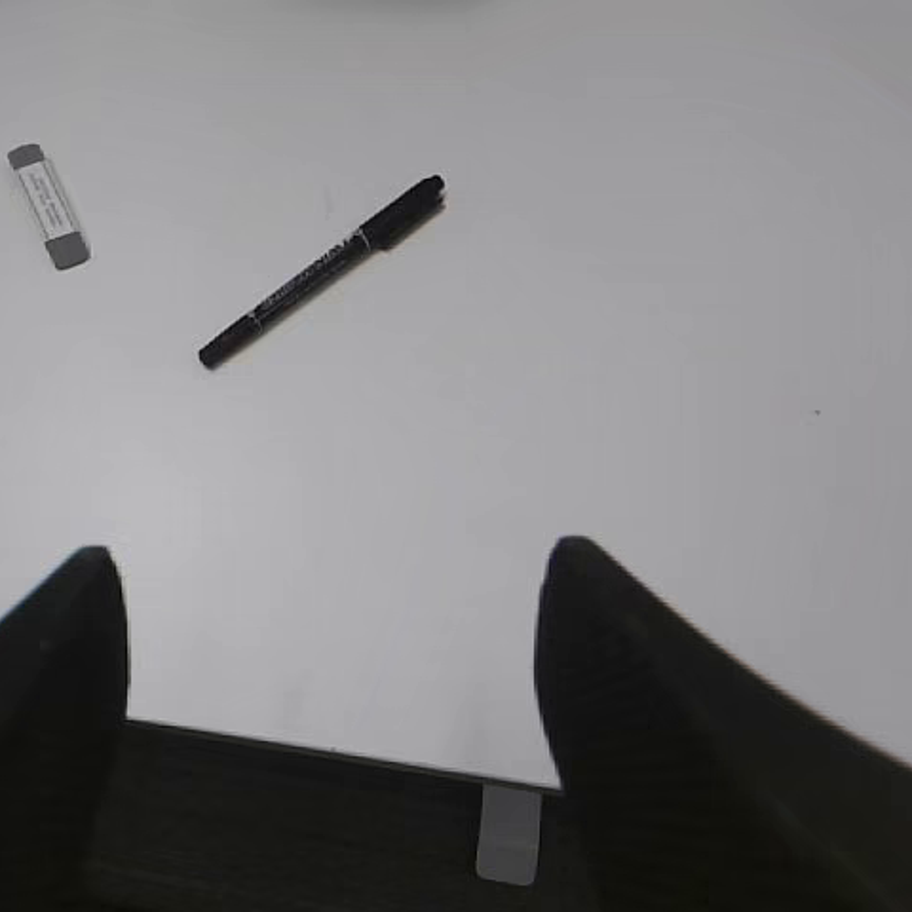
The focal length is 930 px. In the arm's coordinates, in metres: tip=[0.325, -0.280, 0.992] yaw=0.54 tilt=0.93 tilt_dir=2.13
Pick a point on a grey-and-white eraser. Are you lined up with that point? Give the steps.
Grey-and-white eraser: at (37, 175)
Going straight down, the gripper lands at: (348, 806)
Gap right in the image ≈ -0.134 m
Gap up in the image ≈ 0.260 m
Image right, in the arm's axes = (cos(yaw), sin(yaw)) = (cos(0.54), sin(0.54)) = (0.858, 0.514)
Image up, in the arm's axes = (-sin(yaw), cos(yaw)) = (-0.514, 0.858)
Move = gap right * image right + gap up * image up = -0.134 * (0.858, 0.514) + 0.260 * (-0.514, 0.858) = (-0.249, 0.154) m
Target = tip + move = (0.325, -0.280) + (-0.249, 0.154) = (0.076, -0.126) m
Length of the move = sqrt((-0.249)^2 + 0.154^2) = 0.293 m
Lined up (within 0.02 m)? 0.293 >= 0.02, so no
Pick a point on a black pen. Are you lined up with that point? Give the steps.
Black pen: at (409, 209)
Going straight down, the gripper lands at: (348, 806)
Gap right in the image ≈ 0.030 m
Gap up in the image ≈ 0.239 m
Image right, in the arm's axes = (cos(yaw), sin(yaw)) = (cos(0.54), sin(0.54)) = (0.858, 0.514)
Image up, in the arm's axes = (-sin(yaw), cos(yaw)) = (-0.514, 0.858)
Move = gap right * image right + gap up * image up = 0.030 * (0.858, 0.514) + 0.239 * (-0.514, 0.858) = (-0.097, 0.220) m
Target = tip + move = (0.325, -0.280) + (-0.097, 0.220) = (0.228, -0.060) m
Length of the move = sqrt((-0.097)^2 + 0.220^2) = 0.240 m
Lined up (within 0.02 m)? 0.240 >= 0.02, so no
